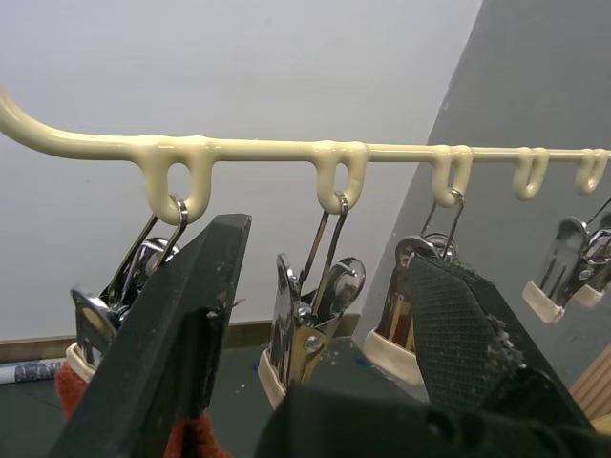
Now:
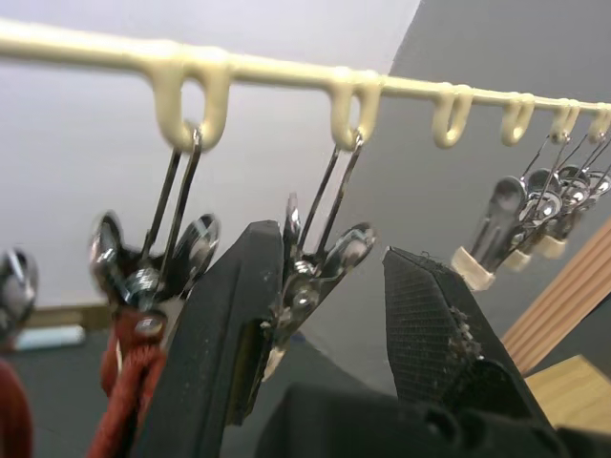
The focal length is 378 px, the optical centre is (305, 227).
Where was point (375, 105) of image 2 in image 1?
moved
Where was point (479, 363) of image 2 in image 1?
on the gripper
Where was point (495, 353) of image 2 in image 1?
on the gripper
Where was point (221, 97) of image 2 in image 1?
moved
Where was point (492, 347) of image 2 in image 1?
on the gripper
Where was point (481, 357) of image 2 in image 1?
on the gripper
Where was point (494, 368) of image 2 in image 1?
on the gripper
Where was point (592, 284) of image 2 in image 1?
out of view
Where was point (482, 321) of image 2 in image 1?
on the gripper
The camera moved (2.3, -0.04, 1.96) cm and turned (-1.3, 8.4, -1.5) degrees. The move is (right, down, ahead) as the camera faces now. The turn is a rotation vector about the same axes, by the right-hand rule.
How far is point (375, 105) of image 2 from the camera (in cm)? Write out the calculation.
Match in image 1: it moved, so can't triangulate
Estimated depth ≈ 13.6 cm
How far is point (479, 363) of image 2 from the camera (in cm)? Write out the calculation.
Match in image 1: it moves with the camera, so can't triangulate
Estimated depth ≈ 6.2 cm
